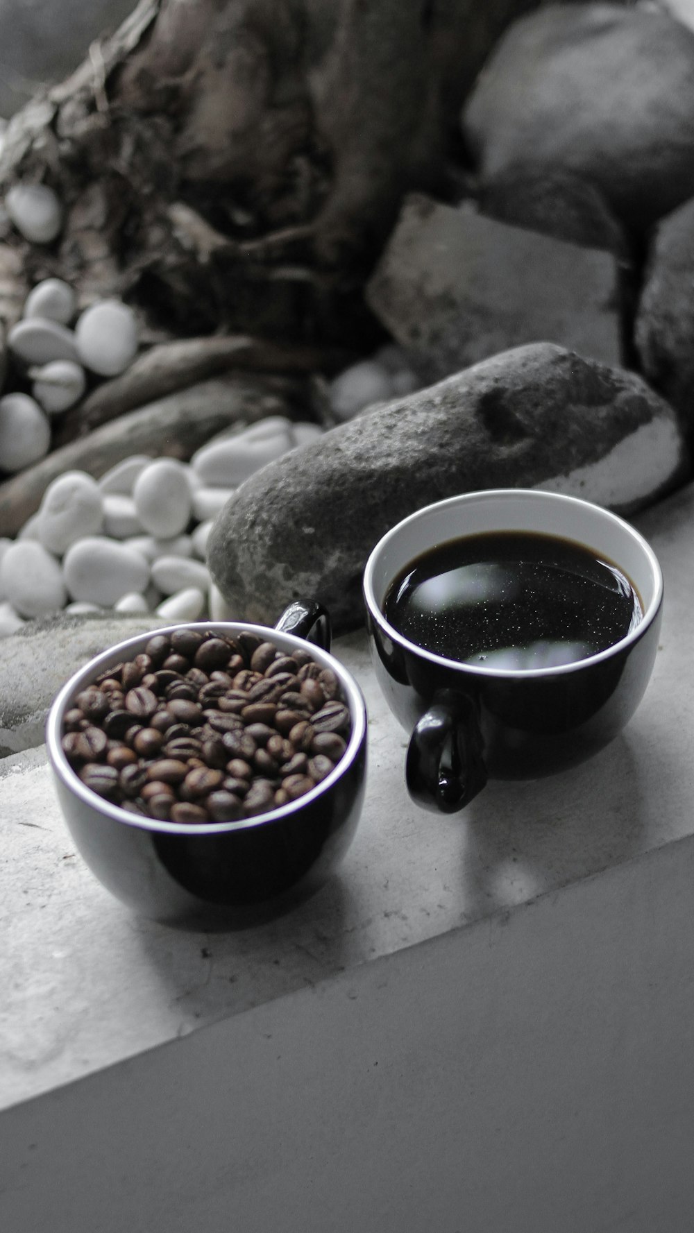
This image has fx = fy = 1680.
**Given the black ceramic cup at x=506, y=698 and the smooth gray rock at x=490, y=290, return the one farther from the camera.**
smooth gray rock

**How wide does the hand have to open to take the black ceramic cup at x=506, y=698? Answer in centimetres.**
10

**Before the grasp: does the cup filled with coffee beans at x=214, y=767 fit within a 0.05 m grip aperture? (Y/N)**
N

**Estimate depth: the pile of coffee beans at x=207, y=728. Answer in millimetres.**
455

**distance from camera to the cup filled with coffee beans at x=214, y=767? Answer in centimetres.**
44

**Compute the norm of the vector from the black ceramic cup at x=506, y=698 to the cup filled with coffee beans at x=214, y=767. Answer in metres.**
0.08

